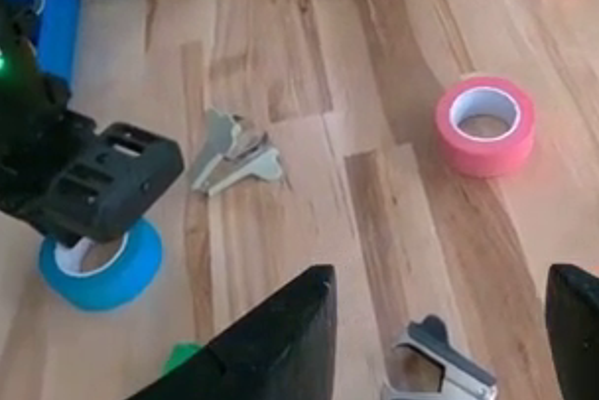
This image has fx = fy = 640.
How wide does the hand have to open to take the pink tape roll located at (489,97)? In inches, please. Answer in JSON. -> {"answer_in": 2.2}
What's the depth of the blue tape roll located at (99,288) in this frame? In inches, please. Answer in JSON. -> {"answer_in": 13.9}
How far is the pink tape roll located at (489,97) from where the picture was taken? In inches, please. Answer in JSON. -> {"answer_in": 15.9}
